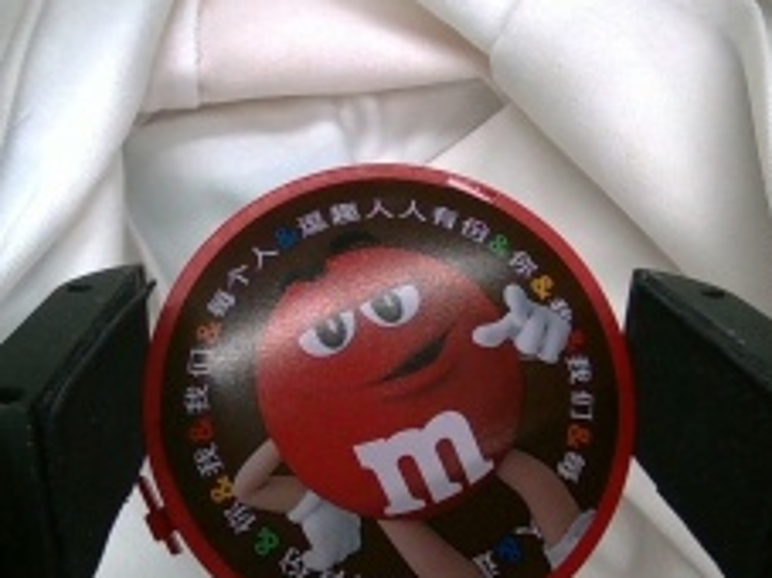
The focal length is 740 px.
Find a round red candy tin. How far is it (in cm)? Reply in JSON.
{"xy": [386, 379], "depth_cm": 8.4}
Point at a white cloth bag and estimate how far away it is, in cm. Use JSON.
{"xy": [702, 73], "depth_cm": 19.5}
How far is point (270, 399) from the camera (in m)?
0.09
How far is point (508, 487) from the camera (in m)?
0.08
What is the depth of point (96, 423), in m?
0.08
